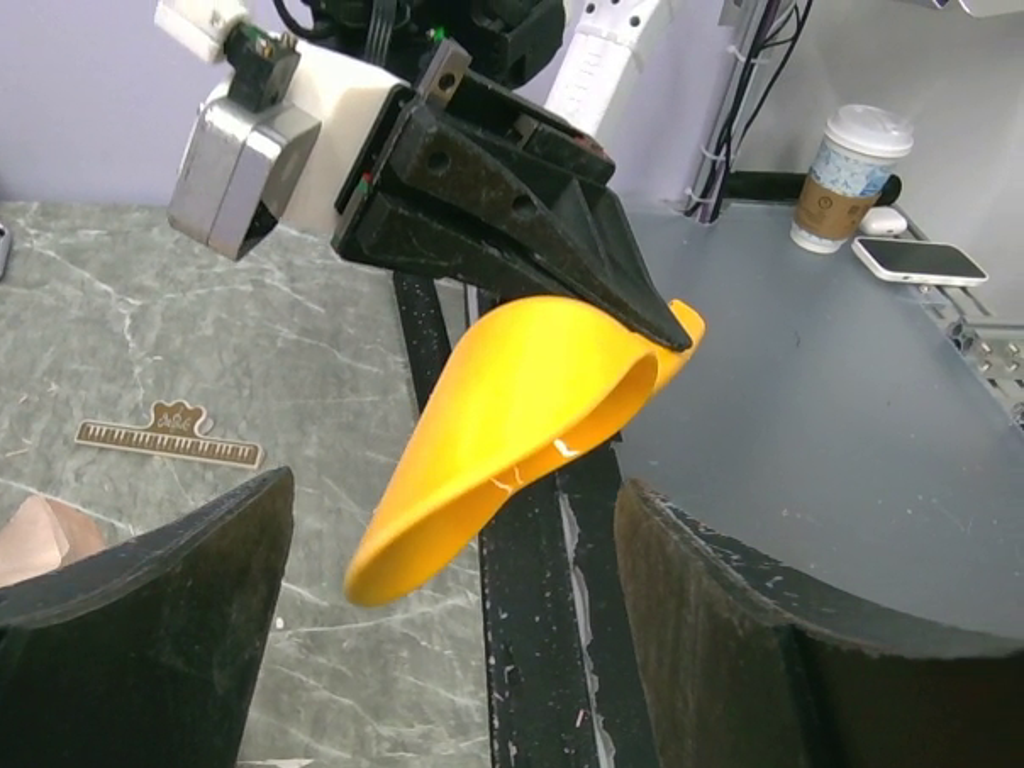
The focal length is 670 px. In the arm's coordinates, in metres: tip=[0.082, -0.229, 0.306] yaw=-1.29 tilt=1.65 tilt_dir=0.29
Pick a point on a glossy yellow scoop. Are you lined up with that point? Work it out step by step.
Glossy yellow scoop: pixel (546, 377)
Going straight down, the gripper lands at: (452, 490)
Offset right in the image ~ 0.019 m
Offset up in the image ~ 0.015 m
Image right, in the arm's axes = (cos(yaw), sin(yaw)) = (cos(-1.29), sin(-1.29)) = (0.277, -0.961)
Image up, in the arm's axes = (-sin(yaw), cos(yaw)) = (0.961, 0.277)
Move = offset right * image right + offset up * image up = 0.019 * (0.277, -0.961) + 0.015 * (0.961, 0.277) = (0.020, -0.014) m
New position = tip + move = (0.082, -0.229) + (0.020, -0.014) = (0.102, -0.243) m
Length of the move = sqrt(0.020**2 + (-0.014)**2) = 0.024 m
Lined up (within 0.02 m)? 0.024 >= 0.02, so no
